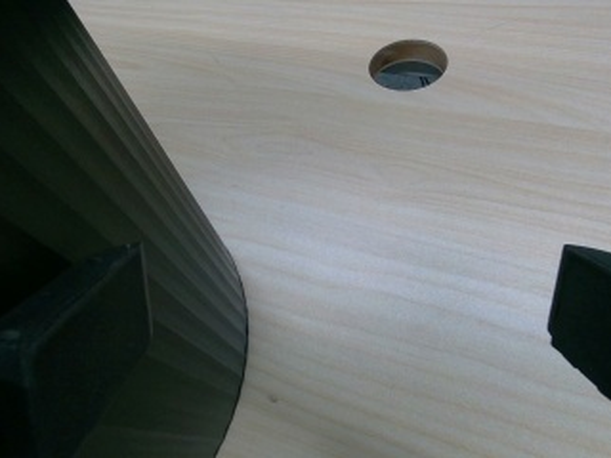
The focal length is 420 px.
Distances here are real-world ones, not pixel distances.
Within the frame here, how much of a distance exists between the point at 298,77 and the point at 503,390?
22.3cm

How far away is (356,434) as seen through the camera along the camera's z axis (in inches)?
6.51

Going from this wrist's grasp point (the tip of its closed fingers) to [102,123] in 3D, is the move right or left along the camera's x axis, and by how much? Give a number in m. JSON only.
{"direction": "left", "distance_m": 0.056}

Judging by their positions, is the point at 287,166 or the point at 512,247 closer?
the point at 512,247

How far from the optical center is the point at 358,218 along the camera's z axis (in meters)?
0.216

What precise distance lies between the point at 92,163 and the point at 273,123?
7.33 inches

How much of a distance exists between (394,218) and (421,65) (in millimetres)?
127

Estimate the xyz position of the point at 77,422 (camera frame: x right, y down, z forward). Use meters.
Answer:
(-0.034, 0.029, 0.062)

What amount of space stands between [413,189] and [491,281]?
0.062 m

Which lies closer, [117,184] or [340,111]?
[117,184]

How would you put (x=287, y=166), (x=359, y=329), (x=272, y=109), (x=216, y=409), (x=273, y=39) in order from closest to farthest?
(x=216, y=409), (x=359, y=329), (x=287, y=166), (x=272, y=109), (x=273, y=39)

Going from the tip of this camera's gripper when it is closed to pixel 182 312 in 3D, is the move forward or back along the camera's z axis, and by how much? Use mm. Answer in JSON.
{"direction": "forward", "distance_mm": 21}

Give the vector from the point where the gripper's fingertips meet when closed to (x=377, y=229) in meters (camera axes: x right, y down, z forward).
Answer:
(0.026, -0.008, 0.098)

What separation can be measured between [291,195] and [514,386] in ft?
0.462

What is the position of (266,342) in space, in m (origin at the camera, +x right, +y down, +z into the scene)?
(-0.018, 0.053, 0.193)

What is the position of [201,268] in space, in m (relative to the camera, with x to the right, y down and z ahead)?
(-0.039, 0.015, 0.156)

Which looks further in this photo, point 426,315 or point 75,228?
point 426,315

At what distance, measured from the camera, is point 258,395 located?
0.181 m

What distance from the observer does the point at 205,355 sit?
15.4 centimetres

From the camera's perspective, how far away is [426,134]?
0.772 ft

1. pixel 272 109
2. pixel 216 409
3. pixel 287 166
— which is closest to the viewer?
pixel 216 409

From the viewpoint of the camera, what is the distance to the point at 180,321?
13.2 centimetres

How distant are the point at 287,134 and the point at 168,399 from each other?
0.574 ft

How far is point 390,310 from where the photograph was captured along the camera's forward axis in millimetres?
188

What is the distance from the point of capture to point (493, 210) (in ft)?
0.664

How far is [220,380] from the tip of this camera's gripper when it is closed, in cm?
8.7

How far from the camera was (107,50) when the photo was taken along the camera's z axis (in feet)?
1.158
